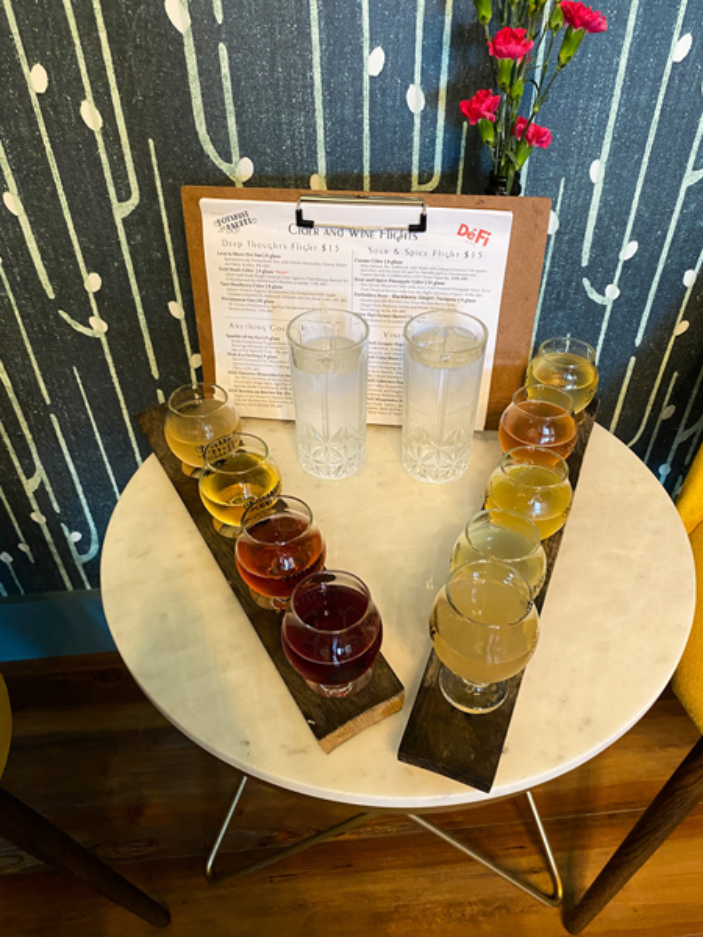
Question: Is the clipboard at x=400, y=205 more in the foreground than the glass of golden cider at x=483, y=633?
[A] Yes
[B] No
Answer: B

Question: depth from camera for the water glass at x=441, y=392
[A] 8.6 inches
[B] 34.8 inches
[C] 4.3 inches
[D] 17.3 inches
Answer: B

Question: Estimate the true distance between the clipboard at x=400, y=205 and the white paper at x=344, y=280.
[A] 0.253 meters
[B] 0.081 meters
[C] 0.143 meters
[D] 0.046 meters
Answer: B

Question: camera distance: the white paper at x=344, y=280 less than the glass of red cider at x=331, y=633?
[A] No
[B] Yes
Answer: A

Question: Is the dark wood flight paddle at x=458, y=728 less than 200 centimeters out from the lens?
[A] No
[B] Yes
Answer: B

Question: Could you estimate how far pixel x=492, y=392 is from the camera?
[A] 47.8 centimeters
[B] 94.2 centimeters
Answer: B

